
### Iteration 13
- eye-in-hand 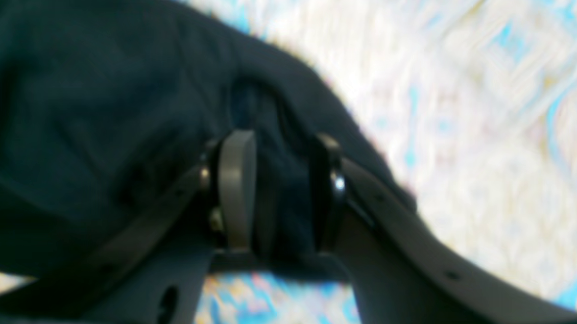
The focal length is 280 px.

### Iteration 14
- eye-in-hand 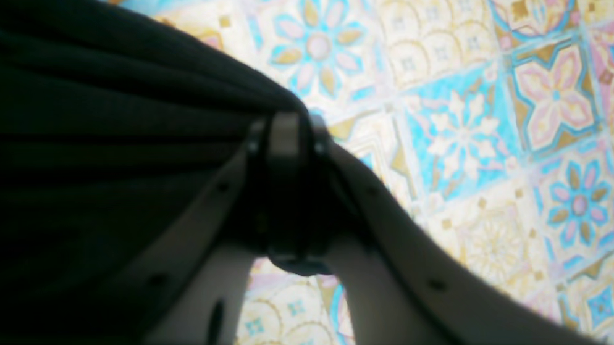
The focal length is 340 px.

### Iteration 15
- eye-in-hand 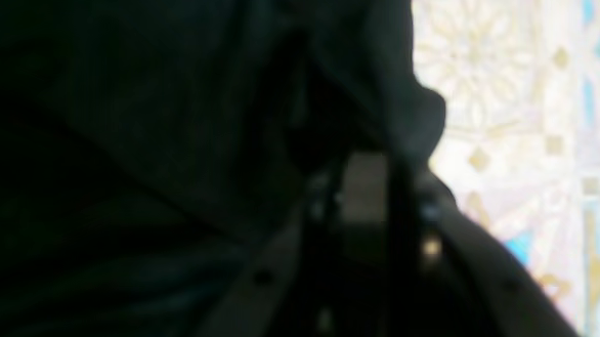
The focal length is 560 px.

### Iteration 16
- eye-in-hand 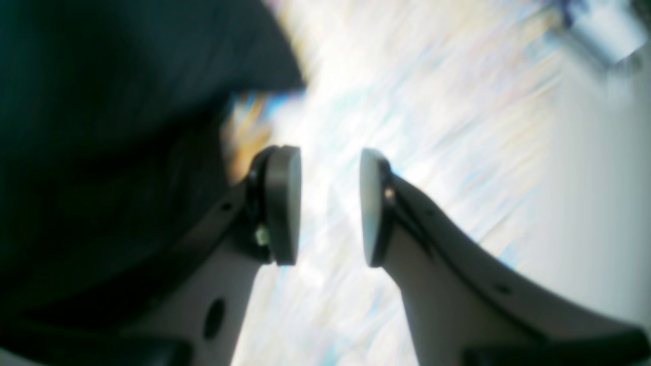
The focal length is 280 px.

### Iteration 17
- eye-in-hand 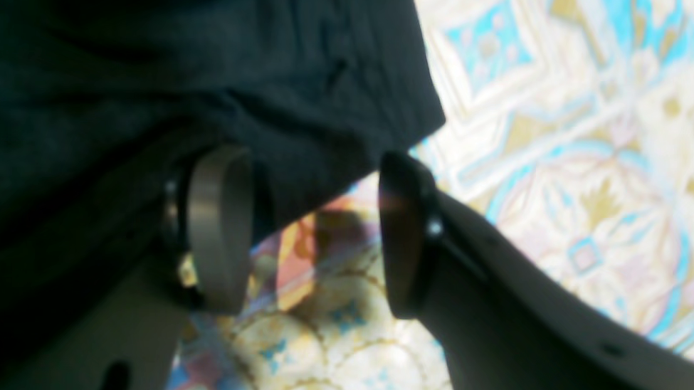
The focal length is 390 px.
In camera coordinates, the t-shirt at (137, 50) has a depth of 4 inches.
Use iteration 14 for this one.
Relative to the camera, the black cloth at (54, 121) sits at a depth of 6 inches.
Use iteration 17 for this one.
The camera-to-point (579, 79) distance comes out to 6 inches.
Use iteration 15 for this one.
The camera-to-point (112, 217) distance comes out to 7 inches.
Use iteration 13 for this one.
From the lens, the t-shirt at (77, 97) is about 7 inches away.
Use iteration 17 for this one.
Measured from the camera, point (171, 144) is 5 inches away.
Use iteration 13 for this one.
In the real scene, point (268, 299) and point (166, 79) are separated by 6 inches, point to point.
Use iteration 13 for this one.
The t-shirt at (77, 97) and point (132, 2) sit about 3 inches from each other.
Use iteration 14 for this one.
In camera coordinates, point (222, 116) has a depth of 7 inches.
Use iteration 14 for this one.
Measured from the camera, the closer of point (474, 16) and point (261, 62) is point (261, 62).
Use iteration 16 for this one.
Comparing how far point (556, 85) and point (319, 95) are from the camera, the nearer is point (319, 95).
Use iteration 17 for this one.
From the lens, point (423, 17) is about 6 inches away.
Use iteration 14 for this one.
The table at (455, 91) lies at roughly 10 inches from the camera.
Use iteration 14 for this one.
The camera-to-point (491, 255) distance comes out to 10 inches.
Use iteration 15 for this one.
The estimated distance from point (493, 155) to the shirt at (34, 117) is 6 inches.
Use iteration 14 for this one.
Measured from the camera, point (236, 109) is 7 inches away.
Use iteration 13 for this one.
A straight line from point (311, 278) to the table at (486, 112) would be 6 inches long.
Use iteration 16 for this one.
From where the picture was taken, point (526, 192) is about 13 inches away.
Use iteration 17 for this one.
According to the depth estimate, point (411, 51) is 6 inches from the camera.
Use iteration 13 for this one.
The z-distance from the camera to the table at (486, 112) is 7 inches.
